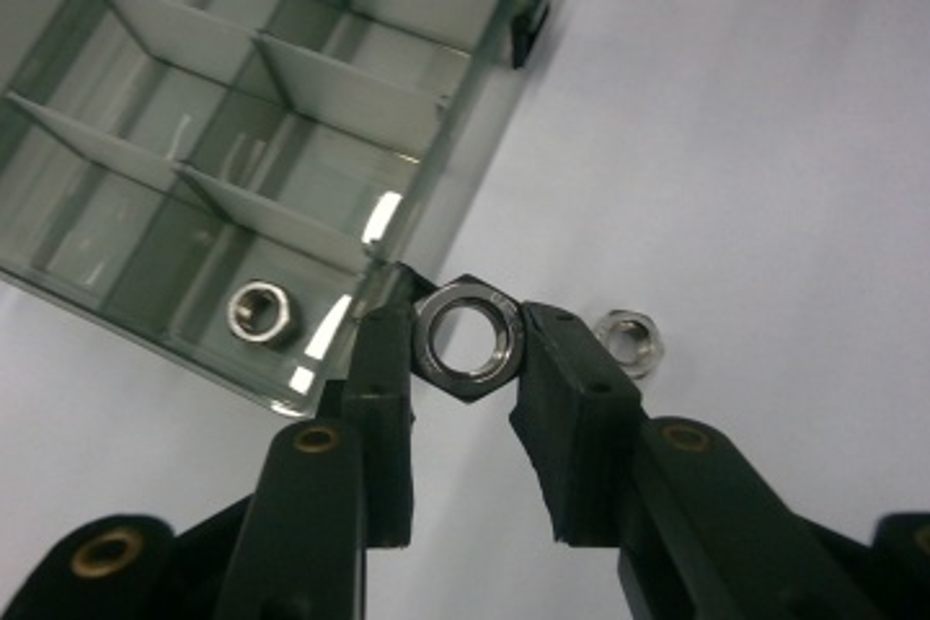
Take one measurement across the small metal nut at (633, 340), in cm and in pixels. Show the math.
True span ≈ 2.2 cm
Endpoints: (610, 312), (655, 366)
Span in pixels = √((655 - 610)² + (366 - 312)²) = 70 px
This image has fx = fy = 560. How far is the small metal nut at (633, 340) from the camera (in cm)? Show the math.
Depth = focal length × true span / span in pixels = 560 × 2.2 / 70 = 17.6 cm
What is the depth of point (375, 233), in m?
0.198
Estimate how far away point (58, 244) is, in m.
0.203
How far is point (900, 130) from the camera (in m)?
0.200
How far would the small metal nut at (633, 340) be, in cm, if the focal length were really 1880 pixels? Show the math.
Depth = focal length × true span / span in pixels = 1880 × 2.2 / 70 = 59.1 cm
